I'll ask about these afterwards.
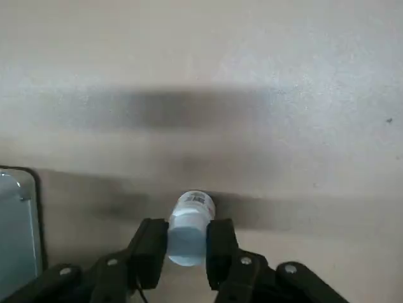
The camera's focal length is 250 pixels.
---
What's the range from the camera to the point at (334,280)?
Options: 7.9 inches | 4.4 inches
7.9 inches
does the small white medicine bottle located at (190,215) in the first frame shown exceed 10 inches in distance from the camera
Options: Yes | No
No
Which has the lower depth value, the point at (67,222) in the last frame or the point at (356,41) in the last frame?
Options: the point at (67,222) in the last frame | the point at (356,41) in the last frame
the point at (356,41) in the last frame
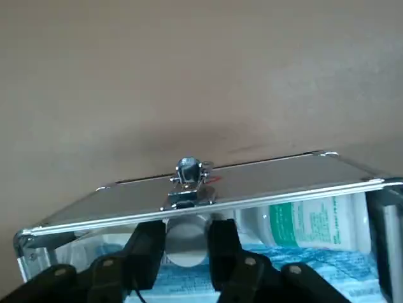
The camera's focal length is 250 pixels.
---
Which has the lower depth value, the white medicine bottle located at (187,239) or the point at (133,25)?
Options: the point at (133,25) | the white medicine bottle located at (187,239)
the white medicine bottle located at (187,239)
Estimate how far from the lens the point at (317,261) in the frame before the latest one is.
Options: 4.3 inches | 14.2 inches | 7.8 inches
7.8 inches
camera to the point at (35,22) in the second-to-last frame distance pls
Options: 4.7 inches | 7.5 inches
7.5 inches
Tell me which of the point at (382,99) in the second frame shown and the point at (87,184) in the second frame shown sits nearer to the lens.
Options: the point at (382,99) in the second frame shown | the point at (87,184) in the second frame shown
the point at (382,99) in the second frame shown
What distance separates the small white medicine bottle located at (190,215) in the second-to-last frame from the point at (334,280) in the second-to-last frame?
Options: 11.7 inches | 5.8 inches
5.8 inches
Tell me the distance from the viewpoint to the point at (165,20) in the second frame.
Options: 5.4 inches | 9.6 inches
9.6 inches
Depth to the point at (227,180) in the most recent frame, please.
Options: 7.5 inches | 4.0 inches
7.5 inches
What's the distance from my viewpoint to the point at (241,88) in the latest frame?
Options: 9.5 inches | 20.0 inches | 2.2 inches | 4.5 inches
9.5 inches
